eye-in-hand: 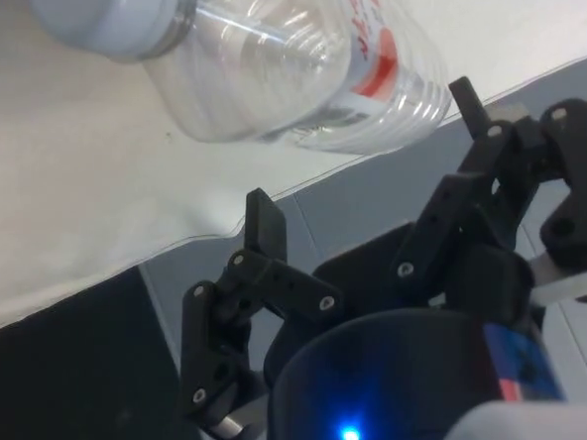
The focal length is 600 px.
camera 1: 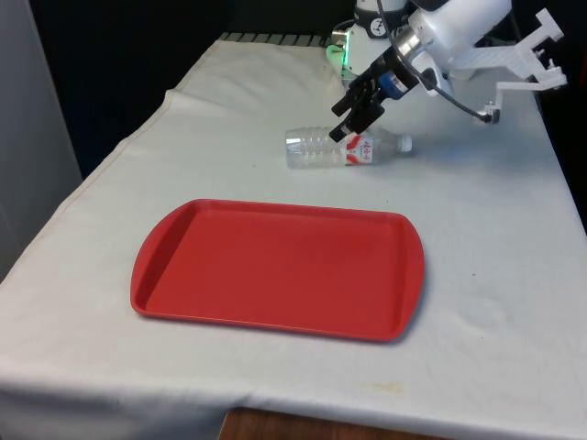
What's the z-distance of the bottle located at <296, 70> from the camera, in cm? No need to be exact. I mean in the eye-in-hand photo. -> approximately 18 centimetres
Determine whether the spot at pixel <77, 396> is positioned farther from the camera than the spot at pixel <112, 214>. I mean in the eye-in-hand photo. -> yes
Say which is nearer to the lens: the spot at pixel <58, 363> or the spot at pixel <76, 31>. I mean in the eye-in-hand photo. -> the spot at pixel <76, 31>
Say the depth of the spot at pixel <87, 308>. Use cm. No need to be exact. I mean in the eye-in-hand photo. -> approximately 120 centimetres
